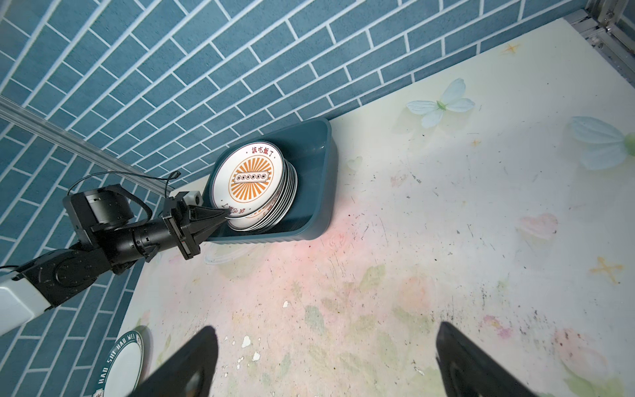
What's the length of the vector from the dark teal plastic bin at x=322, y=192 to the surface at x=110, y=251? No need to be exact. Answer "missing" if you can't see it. 346 mm.
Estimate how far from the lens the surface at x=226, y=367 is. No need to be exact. 413 mm.
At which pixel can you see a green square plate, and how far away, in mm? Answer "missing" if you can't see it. missing
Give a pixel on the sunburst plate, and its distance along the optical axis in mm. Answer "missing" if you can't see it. x=249, y=180, 497 mm
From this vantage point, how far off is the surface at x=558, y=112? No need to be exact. 327 mm.
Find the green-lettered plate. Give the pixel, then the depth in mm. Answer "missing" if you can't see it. x=120, y=364, 558 mm
